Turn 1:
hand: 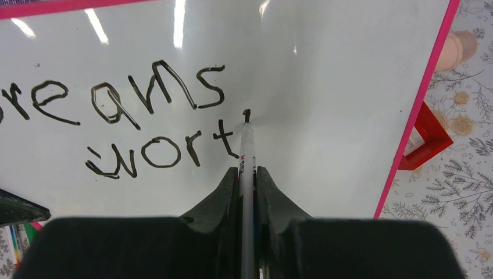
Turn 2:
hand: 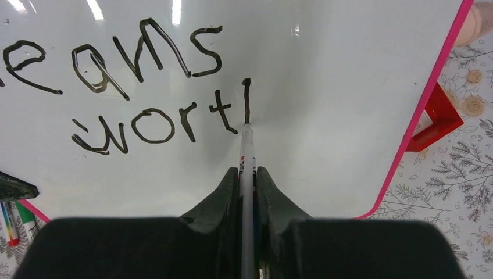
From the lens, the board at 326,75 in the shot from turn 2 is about 16.5 centimetres away.
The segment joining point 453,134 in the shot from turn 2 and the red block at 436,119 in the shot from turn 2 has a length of 3.3 centimetres.
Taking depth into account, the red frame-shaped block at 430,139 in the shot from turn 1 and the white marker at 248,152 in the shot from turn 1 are 30.5 centimetres apart.
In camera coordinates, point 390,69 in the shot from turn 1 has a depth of 17.0 centimetres.
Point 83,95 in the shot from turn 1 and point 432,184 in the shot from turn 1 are 40.6 centimetres apart.
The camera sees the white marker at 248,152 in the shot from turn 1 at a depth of 15.2 centimetres.
